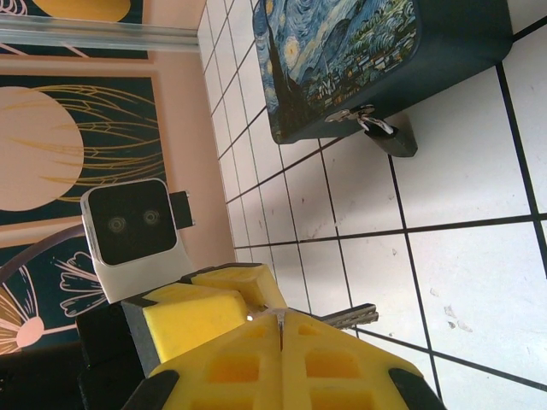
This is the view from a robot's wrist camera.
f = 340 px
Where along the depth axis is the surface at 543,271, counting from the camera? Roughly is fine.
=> about 189 mm
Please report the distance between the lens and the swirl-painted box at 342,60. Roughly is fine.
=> about 206 mm
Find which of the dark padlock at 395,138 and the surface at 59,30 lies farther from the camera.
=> the surface at 59,30
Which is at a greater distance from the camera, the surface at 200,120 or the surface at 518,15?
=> the surface at 200,120
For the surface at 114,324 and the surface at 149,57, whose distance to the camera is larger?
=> the surface at 149,57
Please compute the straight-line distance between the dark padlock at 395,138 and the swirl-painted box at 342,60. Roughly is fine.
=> about 70 mm
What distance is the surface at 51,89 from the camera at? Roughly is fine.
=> about 711 mm
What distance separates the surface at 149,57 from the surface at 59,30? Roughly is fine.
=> about 184 mm
